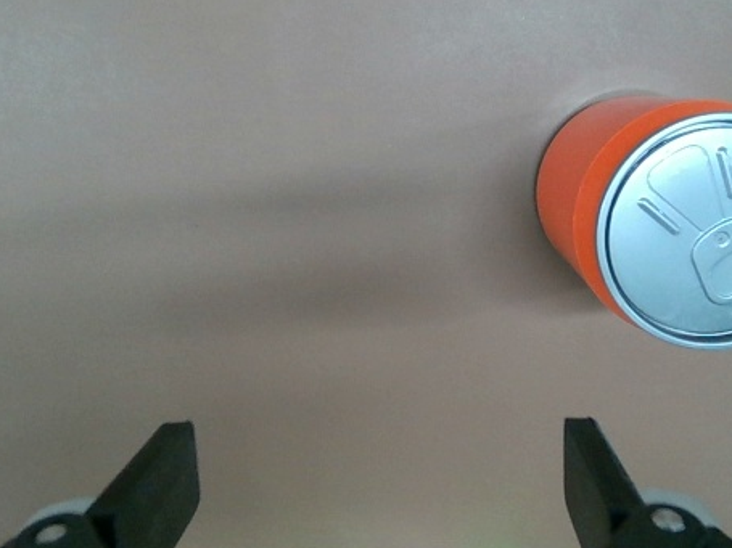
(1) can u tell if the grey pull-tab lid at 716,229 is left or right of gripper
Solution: right
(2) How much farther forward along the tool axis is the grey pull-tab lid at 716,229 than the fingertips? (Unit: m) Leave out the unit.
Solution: 0.257
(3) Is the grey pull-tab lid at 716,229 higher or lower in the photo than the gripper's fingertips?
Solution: higher
